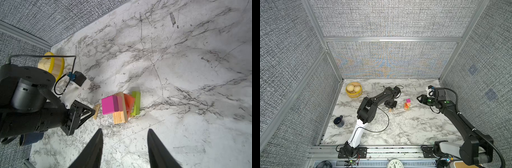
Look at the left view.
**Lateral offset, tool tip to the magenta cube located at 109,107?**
1.2 inches left

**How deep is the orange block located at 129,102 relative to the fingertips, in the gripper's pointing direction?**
4.6 inches

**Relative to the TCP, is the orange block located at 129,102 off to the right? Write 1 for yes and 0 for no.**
1

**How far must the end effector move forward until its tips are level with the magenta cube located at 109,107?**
3.1 inches

